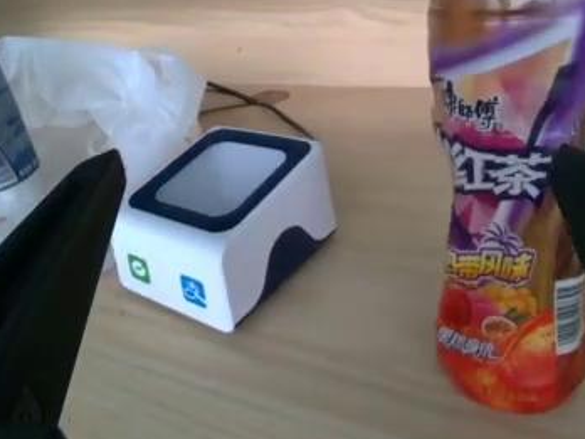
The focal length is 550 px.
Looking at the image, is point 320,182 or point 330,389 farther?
point 320,182

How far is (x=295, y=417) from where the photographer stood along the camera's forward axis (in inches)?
10.22

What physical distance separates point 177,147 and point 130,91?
132 mm

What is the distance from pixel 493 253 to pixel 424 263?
0.441 ft

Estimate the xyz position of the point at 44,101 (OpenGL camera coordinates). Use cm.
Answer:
(-23.8, 11.4, -52.9)

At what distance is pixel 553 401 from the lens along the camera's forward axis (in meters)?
0.234

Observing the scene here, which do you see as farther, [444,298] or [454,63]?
[444,298]

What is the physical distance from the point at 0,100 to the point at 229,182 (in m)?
0.242

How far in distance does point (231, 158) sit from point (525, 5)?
0.228 metres

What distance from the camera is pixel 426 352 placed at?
27.8 centimetres

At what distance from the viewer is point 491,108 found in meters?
0.167

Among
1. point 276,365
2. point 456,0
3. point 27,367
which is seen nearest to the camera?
point 27,367

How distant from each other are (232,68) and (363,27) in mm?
179

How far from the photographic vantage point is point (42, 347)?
0.085 metres

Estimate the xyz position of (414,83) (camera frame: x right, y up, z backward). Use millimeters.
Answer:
(128, 143, -569)

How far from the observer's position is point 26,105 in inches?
20.42

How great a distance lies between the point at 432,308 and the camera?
0.301 meters

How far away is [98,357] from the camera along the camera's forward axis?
1.019 ft

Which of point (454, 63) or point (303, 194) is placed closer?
point (454, 63)

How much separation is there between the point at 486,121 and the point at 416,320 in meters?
0.152

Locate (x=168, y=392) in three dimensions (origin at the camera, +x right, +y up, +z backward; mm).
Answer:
(-62, -86, -283)

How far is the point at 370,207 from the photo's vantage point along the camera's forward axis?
394mm

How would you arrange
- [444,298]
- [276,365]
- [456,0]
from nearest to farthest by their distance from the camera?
1. [456,0]
2. [444,298]
3. [276,365]
